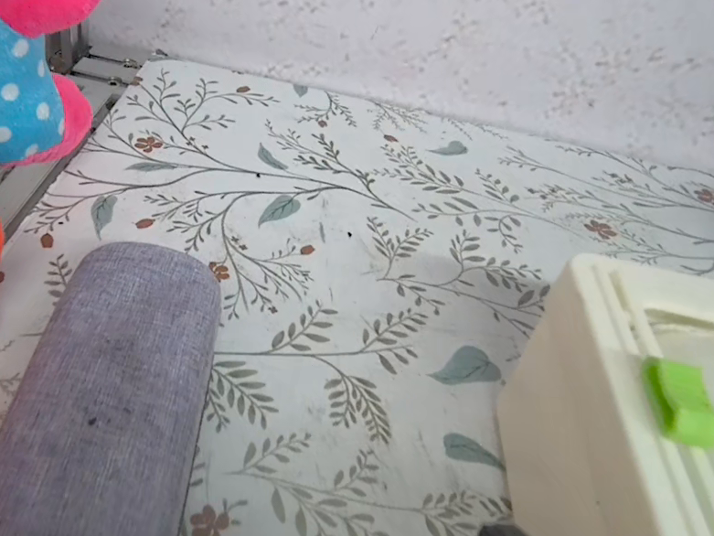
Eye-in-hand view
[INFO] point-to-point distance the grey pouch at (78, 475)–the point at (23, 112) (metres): 0.156
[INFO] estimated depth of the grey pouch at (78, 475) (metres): 0.171
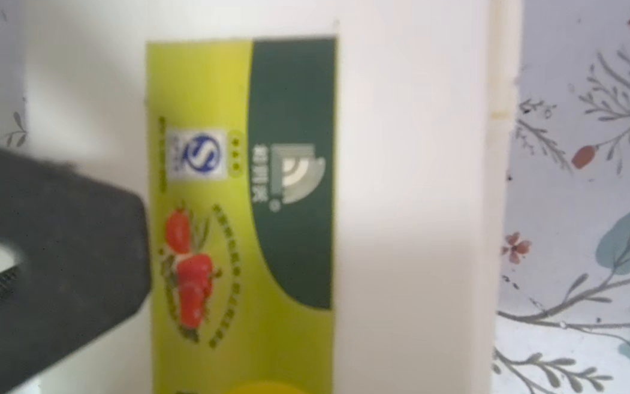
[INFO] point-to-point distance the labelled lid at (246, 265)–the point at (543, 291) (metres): 0.132
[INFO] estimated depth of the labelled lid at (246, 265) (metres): 0.069
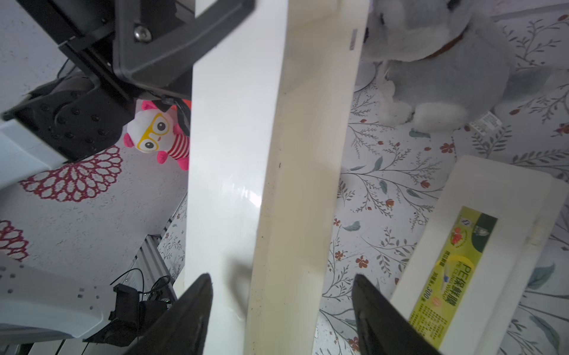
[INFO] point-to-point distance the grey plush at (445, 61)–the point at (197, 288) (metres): 0.319
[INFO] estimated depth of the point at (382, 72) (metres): 0.288
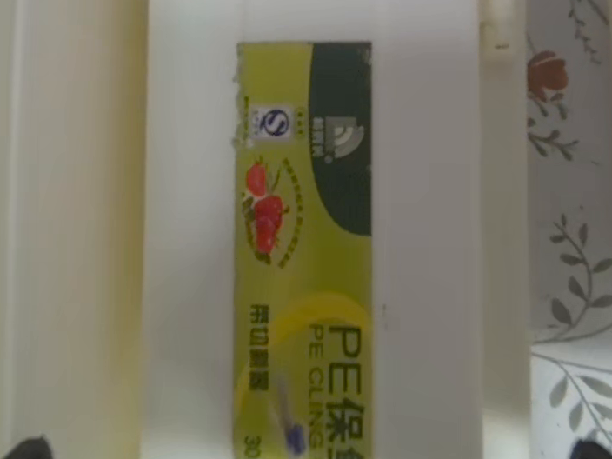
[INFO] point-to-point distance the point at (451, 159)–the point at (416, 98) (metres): 0.014
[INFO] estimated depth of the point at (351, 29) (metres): 0.124
